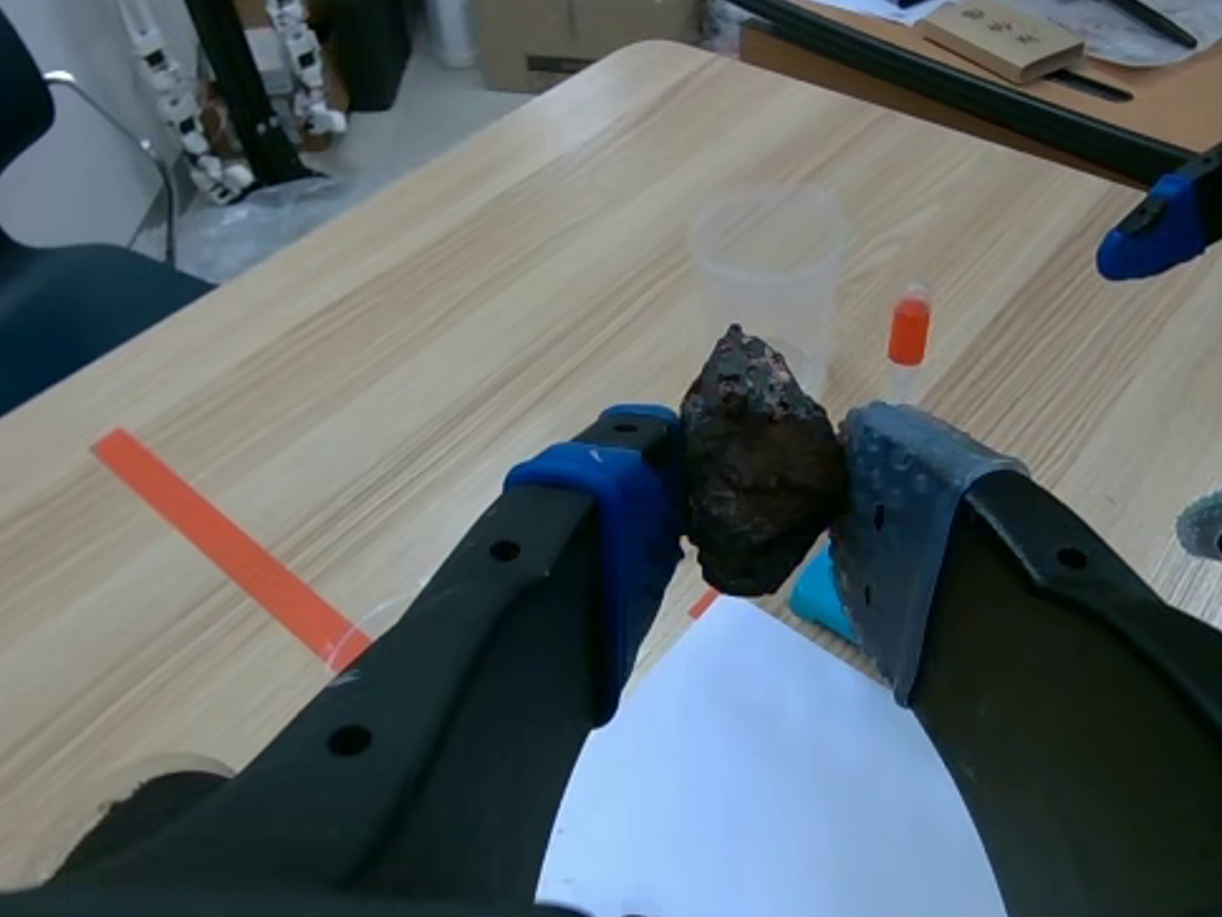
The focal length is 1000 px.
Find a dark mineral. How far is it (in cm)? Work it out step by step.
Location: (766, 466)
Opposite edges: (684, 463), (840, 457)
Span in pixels = √((840 − 684)² + (463 − 457)²) = 156 px
Real span ≈ 2.2 cm
Depth = focal length × real span ÷ span in pixels = 1000 × 2.2 ÷ 156 = 14.1 cm
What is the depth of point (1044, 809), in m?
0.100
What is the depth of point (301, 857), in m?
0.066
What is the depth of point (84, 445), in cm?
51.5
